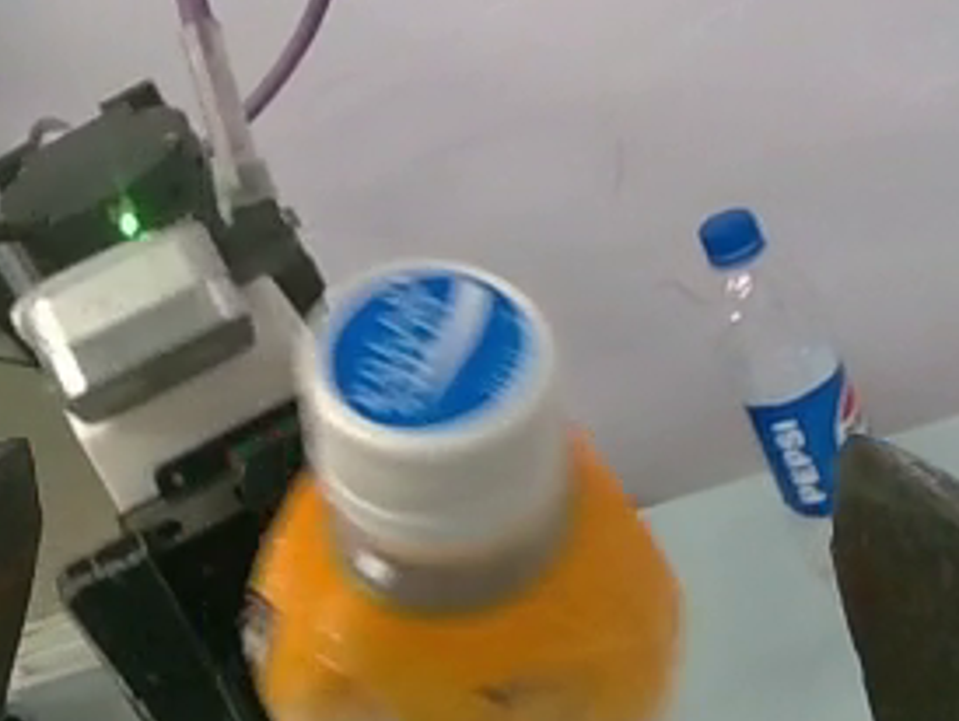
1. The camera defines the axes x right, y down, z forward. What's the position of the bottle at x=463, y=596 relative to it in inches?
0.1, 1.5, 7.1
